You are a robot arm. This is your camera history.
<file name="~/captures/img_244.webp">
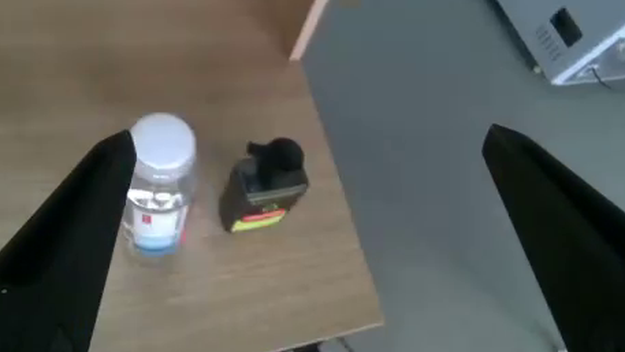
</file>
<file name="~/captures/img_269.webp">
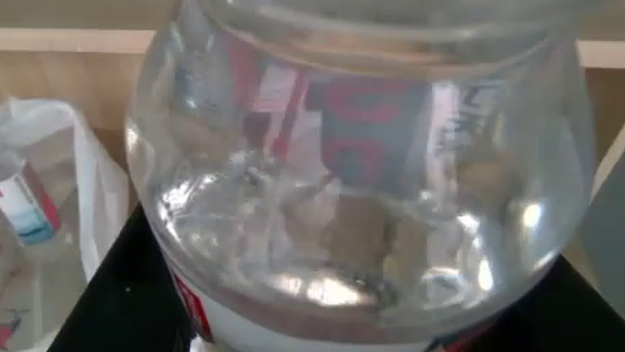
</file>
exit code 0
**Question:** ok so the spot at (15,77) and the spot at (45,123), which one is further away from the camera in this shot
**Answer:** spot at (15,77)

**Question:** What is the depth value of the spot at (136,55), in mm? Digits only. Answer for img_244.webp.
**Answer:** 495

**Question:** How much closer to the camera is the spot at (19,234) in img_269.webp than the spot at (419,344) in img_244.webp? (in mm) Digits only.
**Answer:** 769

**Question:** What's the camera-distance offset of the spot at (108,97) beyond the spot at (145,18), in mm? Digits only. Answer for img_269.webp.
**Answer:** 252

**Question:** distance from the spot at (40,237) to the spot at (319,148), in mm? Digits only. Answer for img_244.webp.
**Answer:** 463

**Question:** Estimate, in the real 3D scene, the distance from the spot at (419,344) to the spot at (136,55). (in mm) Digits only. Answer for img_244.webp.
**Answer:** 1101

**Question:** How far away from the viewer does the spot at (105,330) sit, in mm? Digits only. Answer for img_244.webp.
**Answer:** 381

